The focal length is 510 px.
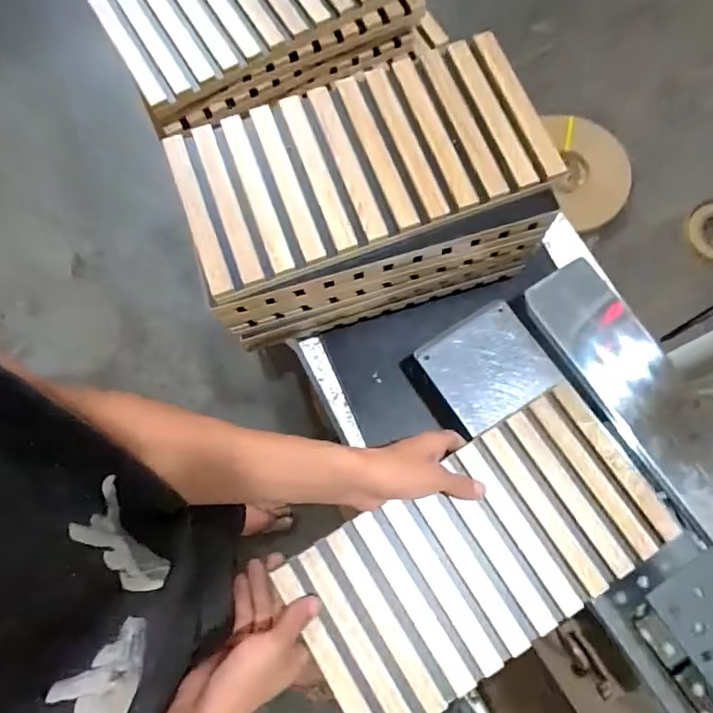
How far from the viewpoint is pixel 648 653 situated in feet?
1.612

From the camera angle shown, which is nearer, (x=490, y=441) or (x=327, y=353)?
(x=490, y=441)

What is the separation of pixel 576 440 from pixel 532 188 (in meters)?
0.259

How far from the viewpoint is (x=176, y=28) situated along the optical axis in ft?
2.028

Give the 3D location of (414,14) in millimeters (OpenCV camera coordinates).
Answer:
(73, -423, 654)

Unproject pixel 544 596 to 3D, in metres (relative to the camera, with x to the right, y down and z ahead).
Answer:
(0.180, 0.230, 0.480)

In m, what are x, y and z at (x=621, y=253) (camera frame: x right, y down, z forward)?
(0.939, -0.363, 1.823)

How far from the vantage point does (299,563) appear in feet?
1.579

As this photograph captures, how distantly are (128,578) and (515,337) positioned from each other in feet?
1.462

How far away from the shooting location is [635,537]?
0.490m

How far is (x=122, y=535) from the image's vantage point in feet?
1.263

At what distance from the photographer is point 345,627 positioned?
18.46 inches

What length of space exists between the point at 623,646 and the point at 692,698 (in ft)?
0.226

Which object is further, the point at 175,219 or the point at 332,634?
the point at 175,219

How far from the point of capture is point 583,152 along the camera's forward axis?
169.1 cm

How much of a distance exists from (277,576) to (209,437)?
15.5 cm

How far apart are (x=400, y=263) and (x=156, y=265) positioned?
1.317 m

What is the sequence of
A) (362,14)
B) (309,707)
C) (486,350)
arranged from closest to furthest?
(486,350) → (362,14) → (309,707)

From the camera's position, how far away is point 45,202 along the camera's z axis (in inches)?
67.42

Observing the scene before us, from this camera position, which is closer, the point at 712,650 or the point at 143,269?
the point at 712,650

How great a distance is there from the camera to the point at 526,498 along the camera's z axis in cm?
50.6

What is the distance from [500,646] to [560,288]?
370mm

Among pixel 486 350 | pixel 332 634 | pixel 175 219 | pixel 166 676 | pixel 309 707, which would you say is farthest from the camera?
pixel 175 219
